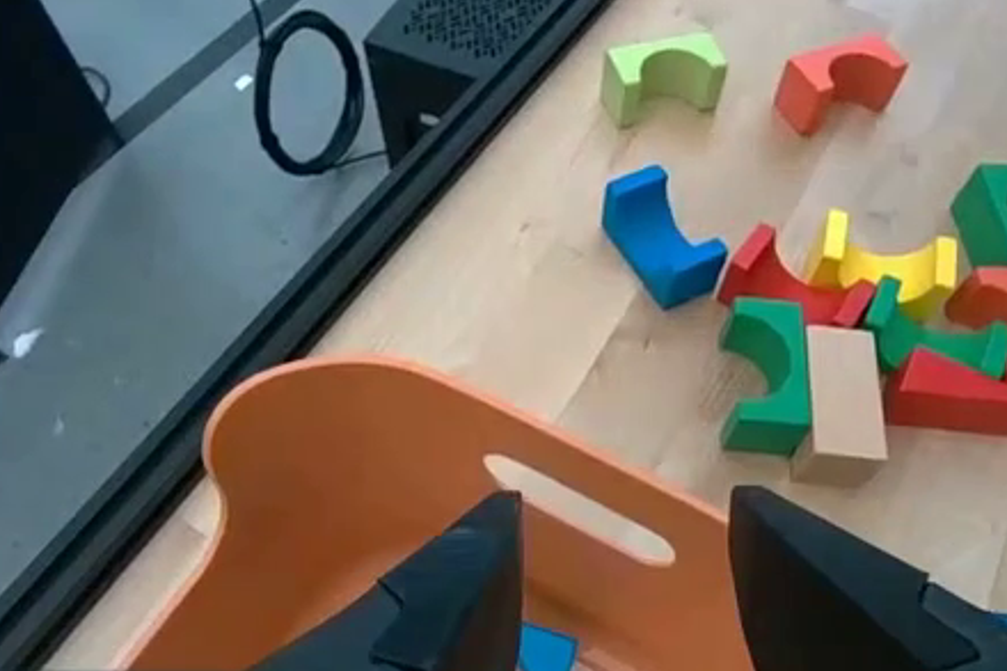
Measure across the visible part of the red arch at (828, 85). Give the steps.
Physical size ~ 7.1 cm
Opposite edges: (774, 104), (904, 61)
Apparent size = sqrt((904 - 774)**2 + (104 - 61)**2) = 137 px
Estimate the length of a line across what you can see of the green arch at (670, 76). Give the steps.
Physical size ~ 6.8 cm
Opposite edges: (601, 91), (726, 65)
Apparent size = sqrt((726 - 601)**2 + (91 - 65)**2) = 128 px
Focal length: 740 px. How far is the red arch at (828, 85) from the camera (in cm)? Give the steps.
Depth = focal length * physical size / apparent size = 740 * 7.1 / 137 = 38.4 cm
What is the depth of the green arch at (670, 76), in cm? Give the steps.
Depth = focal length * physical size / apparent size = 740 * 6.8 / 128 = 39.3 cm
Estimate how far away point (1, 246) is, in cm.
124.3
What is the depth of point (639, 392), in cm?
33.1
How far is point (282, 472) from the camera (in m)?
0.22
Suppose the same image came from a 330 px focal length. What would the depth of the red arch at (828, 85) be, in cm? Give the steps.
Depth = focal length * physical size / apparent size = 330 * 7.1 / 137 = 17.1 cm
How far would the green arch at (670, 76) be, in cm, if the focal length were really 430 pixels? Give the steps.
Depth = focal length * physical size / apparent size = 430 * 6.8 / 128 = 22.8 cm
